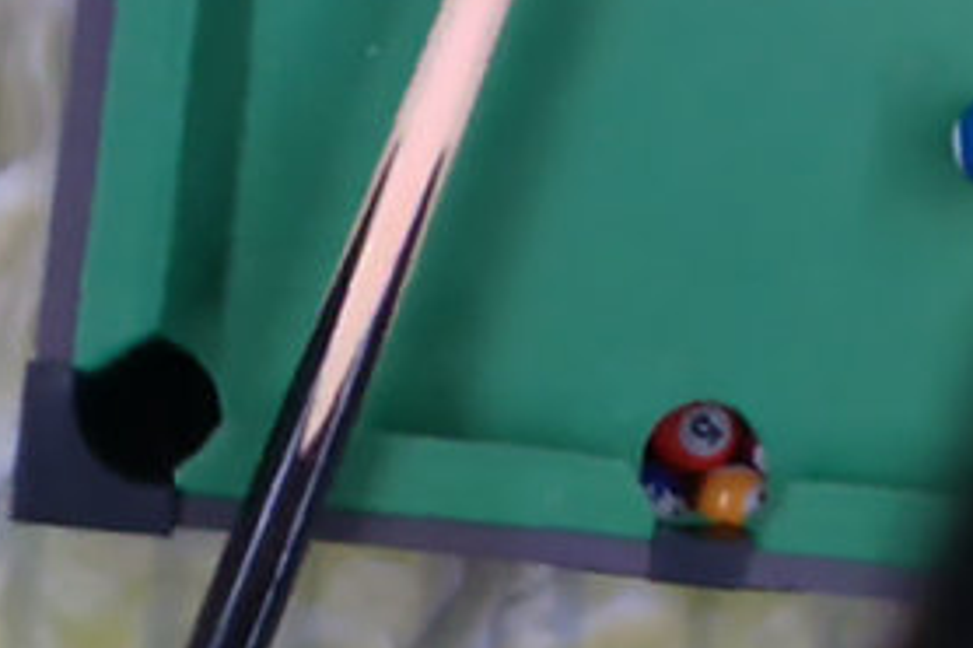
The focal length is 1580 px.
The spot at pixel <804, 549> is 2.8 inches above the table.
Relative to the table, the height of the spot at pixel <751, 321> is 2.1 inches.
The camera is 18.1 inches above the table.
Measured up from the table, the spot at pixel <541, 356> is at 2.1 inches.
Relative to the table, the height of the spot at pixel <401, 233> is 3.4 inches.
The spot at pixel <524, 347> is 2.1 inches above the table.
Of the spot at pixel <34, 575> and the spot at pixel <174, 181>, the spot at pixel <174, 181> is higher.
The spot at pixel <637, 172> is 2.1 inches above the table.
